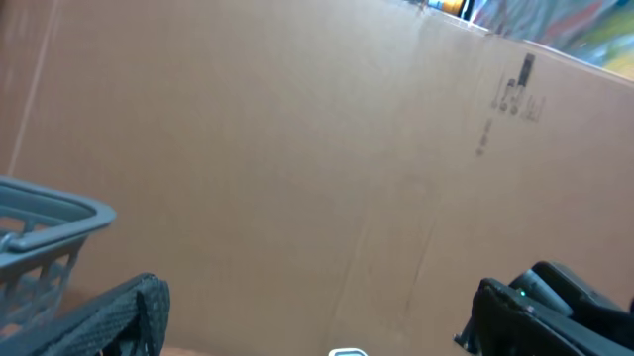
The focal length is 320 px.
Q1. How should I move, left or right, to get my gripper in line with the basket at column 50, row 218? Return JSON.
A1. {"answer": "left"}

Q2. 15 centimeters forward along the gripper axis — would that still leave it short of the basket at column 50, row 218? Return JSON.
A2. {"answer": true}

